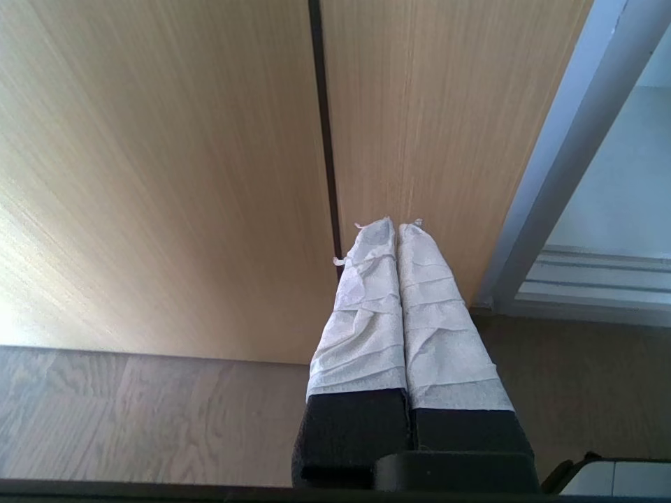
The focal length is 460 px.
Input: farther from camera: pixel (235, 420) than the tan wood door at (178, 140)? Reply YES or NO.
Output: YES
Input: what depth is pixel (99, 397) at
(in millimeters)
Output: Estimated at 760 mm.
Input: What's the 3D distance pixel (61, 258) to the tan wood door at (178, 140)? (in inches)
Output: Around 10.9 in.
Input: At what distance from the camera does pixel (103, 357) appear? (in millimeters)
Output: 798 mm, roughly.
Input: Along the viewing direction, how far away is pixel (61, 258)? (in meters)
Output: Roughly 0.536 m.
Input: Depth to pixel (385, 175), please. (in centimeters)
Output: Pixel (385, 175) sits about 37.5 cm away.
